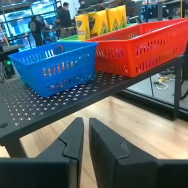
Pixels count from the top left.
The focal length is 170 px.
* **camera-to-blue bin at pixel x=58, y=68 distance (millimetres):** 226
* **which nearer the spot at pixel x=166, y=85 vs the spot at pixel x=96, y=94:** spot at pixel x=96, y=94
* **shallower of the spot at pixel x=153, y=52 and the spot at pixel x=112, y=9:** spot at pixel x=153, y=52
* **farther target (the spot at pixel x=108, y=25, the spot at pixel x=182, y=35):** spot at pixel x=108, y=25
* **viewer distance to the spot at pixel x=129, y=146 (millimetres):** 70
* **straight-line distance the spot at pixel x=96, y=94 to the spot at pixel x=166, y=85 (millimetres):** 2355
